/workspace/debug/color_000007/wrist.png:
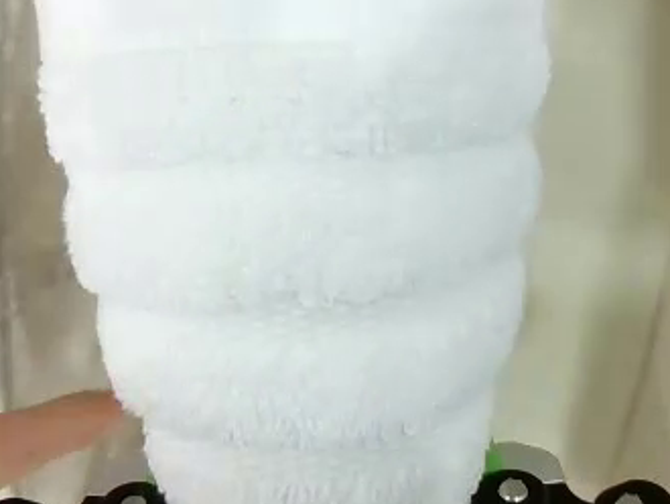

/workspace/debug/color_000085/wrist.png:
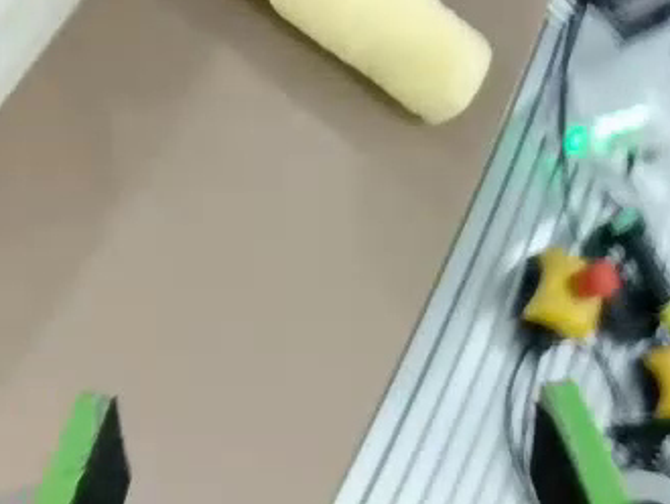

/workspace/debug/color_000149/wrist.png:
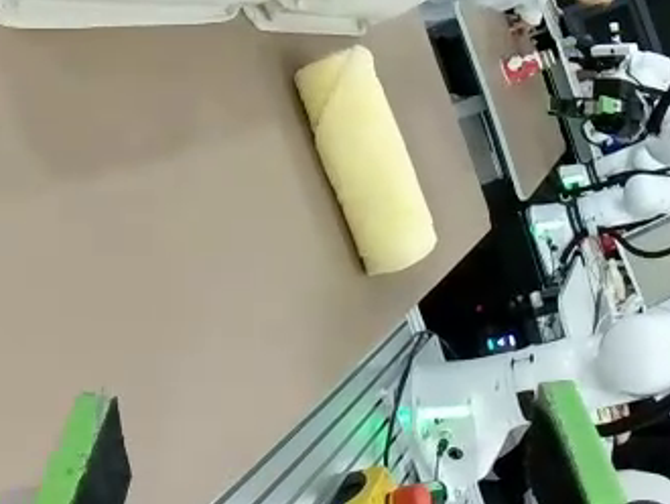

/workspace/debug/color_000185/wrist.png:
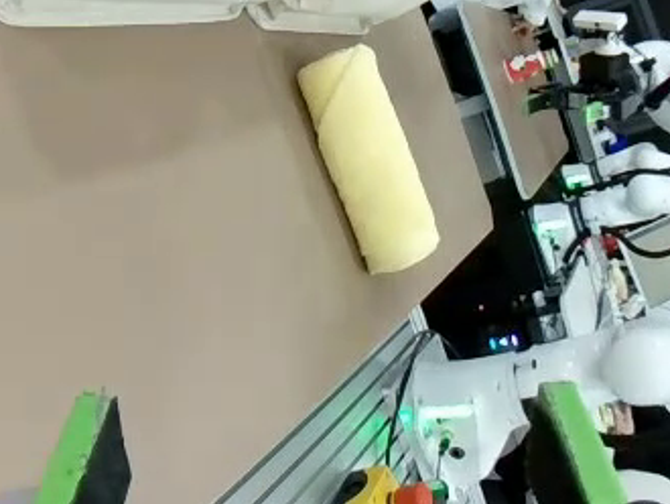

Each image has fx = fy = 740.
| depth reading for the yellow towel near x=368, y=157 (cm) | 66.5 |
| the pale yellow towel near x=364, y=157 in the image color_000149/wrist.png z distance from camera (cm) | 66.5 |
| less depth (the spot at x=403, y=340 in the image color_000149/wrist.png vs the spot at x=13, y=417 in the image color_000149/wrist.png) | spot at x=13, y=417 in the image color_000149/wrist.png |
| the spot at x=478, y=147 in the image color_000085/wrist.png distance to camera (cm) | 59.8 |
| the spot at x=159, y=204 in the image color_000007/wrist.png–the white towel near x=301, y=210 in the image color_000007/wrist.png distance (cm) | 1.7 |
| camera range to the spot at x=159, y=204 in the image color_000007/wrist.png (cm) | 8.6 |
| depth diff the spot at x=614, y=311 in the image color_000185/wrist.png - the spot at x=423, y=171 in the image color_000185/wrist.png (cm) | 181.8 |
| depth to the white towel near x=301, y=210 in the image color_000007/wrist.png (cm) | 8.4 |
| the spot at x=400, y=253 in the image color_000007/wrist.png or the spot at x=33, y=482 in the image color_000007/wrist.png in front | spot at x=400, y=253 in the image color_000007/wrist.png |
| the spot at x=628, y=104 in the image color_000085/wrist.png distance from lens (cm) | 84.3 |
